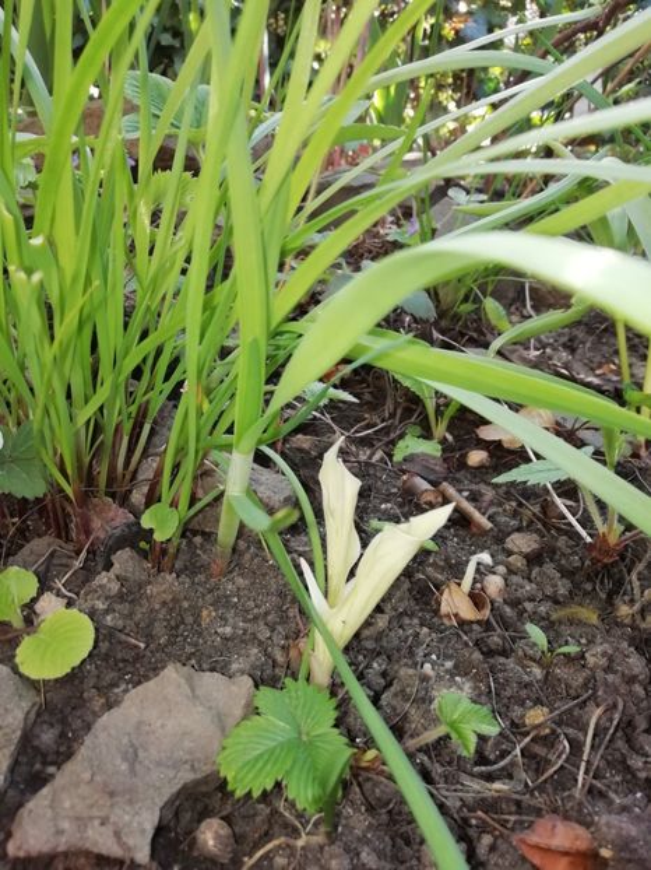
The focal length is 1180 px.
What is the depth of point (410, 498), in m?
0.572
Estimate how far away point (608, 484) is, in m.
0.378
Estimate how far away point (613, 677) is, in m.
0.469
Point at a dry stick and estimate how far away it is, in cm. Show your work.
Pixel: (602, 746)
Endpoints: (577, 799), (618, 695)
Apparent span = sqrt((618 - 577)**2 + (799 - 695)**2) = 112 px
Actual span ~ 4.0 cm
Distance = focal length * actual span / apparent span = 1180 * 4.0 / 112 = 42.1 cm
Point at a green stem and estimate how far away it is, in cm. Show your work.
Pixel: (228, 509)
Endpoints: (221, 569), (242, 453)
Apparent span = sqrt((242 - 221)**2 + (569 - 453)**2) = 118 px
Actual span ~ 4.3 cm
Distance = focal length * actual span / apparent span = 1180 * 4.3 / 118 = 43.0 cm
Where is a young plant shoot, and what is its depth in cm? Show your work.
Pixel: (348, 551)
Endpoints: (326, 683), (340, 439)
Apparent span = sqrt((340 - 326)**2 + (683 - 439)**2) = 244 px
Actual span ~ 9.0 cm
Distance = focal length * actual span / apparent span = 1180 * 9.0 / 244 = 43.5 cm
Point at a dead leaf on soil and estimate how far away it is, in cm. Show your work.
Pixel: (511, 438)
Endpoints: (481, 438), (553, 416)
Apparent span = sqrt((553 - 481)**2 + (438 - 416)**2) = 75 px
Actual span ~ 4.1 cm
Distance = focal length * actual span / apparent span = 1180 * 4.1 / 75 = 64.5 cm
